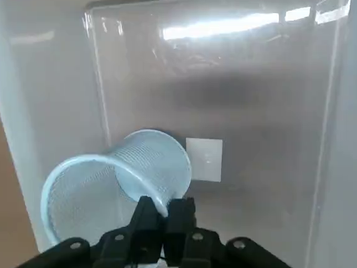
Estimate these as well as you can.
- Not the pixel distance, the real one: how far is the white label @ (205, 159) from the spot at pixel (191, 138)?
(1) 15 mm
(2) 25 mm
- 2
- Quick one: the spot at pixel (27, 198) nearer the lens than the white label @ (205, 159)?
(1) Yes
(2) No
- 1
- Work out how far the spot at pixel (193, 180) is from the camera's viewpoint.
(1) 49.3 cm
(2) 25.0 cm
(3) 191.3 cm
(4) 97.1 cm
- 2
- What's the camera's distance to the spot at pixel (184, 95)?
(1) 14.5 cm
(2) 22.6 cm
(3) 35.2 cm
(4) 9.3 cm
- 2
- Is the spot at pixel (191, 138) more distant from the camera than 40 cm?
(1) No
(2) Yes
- 1
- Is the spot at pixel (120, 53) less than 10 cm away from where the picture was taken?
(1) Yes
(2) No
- 2
